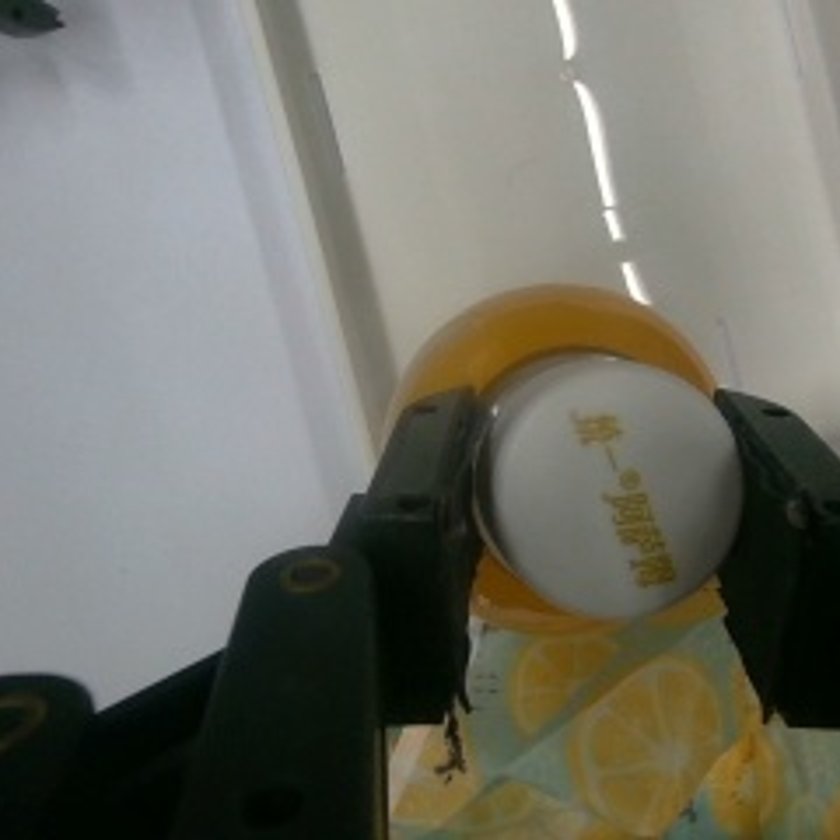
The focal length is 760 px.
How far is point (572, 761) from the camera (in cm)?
18.5
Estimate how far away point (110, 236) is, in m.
0.247
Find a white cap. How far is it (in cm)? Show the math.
Pixel: (607, 463)
Edge pixels: (482, 463), (736, 514)
Size in pixels = √((736 - 482)² + (514 - 463)²) = 259 px
Real size ≈ 3.1 cm
Distance from the camera = focal length × real size / size in pixels = 760 × 3.1 / 259 = 9.1 cm
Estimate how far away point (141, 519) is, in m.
0.250
